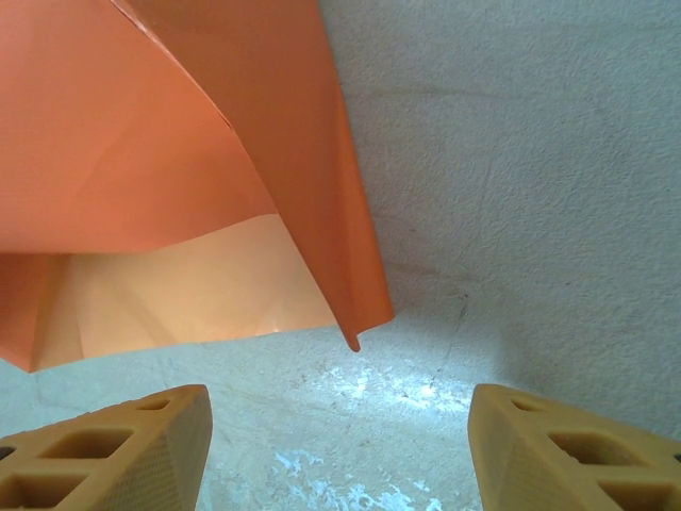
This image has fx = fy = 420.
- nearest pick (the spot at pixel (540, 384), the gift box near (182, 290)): The spot at pixel (540, 384).
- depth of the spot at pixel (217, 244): 0.14 m.
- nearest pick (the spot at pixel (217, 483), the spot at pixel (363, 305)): The spot at pixel (363, 305).
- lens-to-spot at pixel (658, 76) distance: 0.08 m.
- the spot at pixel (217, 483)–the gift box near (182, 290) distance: 0.08 m.
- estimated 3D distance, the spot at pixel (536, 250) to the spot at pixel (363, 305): 0.04 m.
